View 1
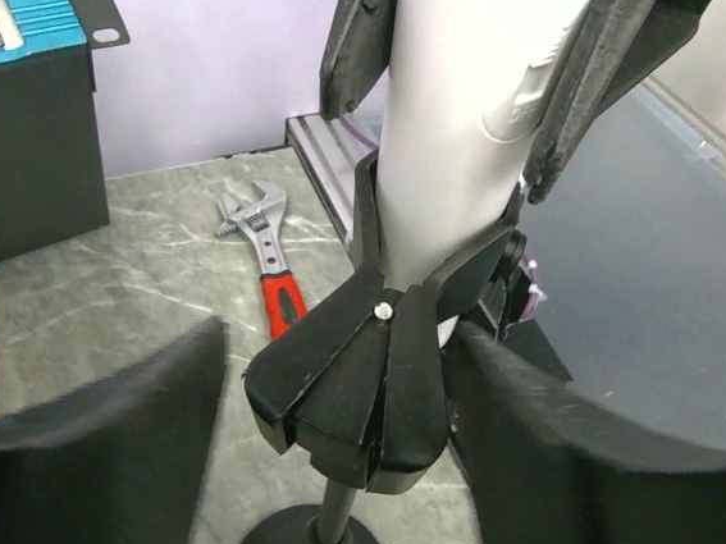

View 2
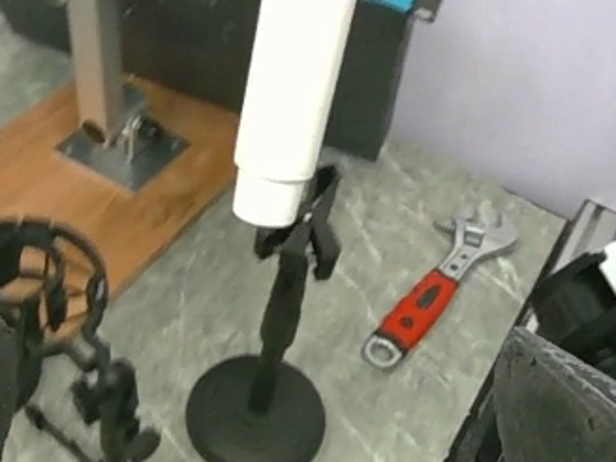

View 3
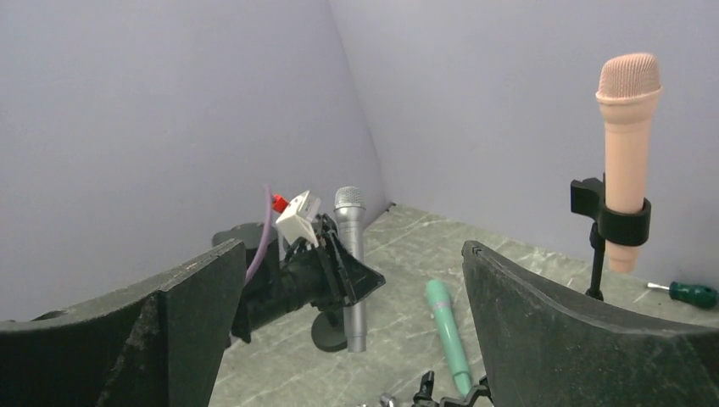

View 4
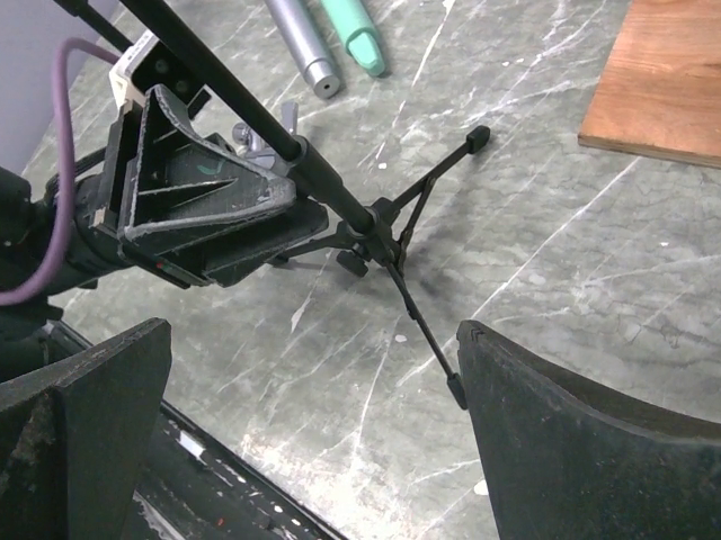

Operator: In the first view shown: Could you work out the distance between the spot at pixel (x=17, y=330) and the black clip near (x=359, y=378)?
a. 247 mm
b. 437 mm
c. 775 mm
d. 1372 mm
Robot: b
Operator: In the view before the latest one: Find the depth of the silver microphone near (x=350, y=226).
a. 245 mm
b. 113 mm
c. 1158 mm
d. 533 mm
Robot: d
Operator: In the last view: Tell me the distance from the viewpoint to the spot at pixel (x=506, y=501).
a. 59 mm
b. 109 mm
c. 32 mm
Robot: b
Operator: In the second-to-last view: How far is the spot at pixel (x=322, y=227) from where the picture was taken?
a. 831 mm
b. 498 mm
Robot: b
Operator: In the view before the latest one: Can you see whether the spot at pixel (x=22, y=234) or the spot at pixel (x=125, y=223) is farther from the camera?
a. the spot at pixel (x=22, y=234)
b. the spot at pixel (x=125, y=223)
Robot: b
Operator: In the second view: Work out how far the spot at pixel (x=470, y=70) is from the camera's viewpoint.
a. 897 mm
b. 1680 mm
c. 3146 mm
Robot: a
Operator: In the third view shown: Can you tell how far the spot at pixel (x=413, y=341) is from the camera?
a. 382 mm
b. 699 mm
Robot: b
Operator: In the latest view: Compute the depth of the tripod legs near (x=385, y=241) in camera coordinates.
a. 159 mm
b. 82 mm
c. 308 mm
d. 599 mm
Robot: c
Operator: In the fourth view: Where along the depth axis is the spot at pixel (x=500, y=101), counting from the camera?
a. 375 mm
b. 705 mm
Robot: a
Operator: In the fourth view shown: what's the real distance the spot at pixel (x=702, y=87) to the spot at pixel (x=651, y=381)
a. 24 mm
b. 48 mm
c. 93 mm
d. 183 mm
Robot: d
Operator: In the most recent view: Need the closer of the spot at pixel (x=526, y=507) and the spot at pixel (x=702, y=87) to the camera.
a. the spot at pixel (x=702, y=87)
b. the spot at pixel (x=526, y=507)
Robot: b
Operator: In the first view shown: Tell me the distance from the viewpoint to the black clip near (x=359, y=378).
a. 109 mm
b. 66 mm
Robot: a
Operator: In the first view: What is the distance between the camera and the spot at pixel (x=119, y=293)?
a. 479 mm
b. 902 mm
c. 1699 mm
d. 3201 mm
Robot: a
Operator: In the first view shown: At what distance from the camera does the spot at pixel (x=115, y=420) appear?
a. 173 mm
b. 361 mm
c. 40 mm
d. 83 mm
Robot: d
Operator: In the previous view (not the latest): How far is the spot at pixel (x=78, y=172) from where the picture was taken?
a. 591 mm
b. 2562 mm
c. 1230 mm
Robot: a
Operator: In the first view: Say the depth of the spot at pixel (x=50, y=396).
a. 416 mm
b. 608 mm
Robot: a
